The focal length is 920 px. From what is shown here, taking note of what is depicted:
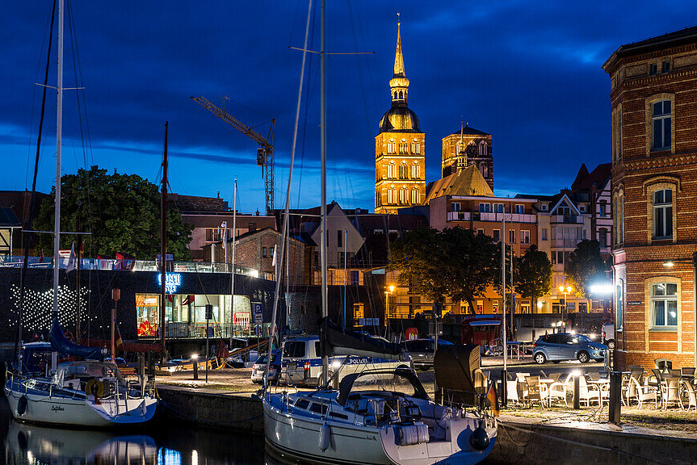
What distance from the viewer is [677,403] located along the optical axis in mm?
26591

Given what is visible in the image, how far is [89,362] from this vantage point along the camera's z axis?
3441cm

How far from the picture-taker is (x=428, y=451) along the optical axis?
22029 mm

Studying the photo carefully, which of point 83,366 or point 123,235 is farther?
point 123,235

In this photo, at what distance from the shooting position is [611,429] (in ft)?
70.6

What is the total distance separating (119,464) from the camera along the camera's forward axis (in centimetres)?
2716

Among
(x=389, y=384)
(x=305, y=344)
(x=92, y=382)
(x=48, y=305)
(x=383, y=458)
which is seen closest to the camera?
(x=383, y=458)

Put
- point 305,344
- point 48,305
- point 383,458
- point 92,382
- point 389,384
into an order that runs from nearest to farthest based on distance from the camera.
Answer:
point 383,458
point 389,384
point 92,382
point 305,344
point 48,305

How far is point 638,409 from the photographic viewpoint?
26232 millimetres

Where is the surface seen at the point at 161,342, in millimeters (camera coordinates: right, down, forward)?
(-9529, 5629, 47342)

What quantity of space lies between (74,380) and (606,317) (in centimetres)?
5563

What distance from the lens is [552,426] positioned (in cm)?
2230

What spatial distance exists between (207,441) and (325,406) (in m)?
7.94

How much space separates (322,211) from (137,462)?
30.4 feet

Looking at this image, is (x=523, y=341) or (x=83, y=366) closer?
(x=83, y=366)

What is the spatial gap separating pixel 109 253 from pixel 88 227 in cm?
250

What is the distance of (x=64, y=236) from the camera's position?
72.6m

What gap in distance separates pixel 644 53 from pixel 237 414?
20.2 meters

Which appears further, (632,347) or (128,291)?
(128,291)

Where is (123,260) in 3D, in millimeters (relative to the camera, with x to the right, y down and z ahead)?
(-15232, 1878, 62597)

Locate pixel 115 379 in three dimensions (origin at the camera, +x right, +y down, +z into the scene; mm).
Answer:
(-8344, 5239, 33205)

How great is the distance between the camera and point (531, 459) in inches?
892

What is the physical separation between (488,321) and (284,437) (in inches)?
1611
